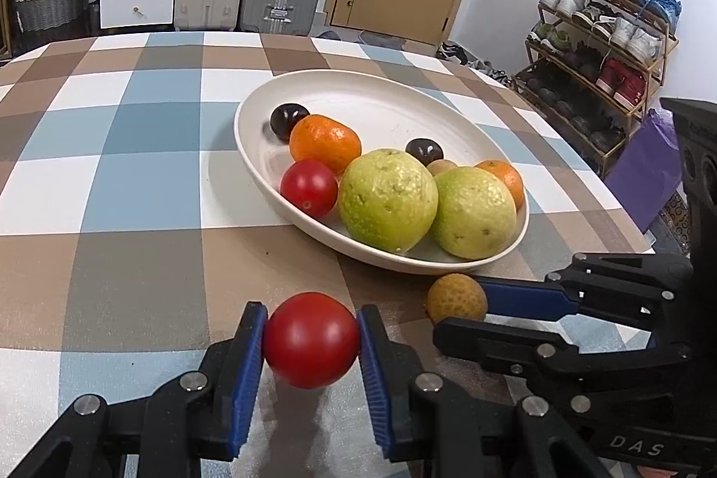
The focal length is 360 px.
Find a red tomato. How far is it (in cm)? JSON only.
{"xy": [311, 348], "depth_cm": 10.2}
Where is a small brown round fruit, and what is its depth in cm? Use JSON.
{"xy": [455, 298], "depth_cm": 14.3}
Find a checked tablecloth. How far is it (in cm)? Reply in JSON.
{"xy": [88, 181], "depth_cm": 17.8}
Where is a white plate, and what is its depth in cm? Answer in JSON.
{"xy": [379, 84], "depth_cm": 28.2}
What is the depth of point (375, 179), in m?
0.15
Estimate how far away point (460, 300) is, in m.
0.14
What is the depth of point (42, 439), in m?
0.05
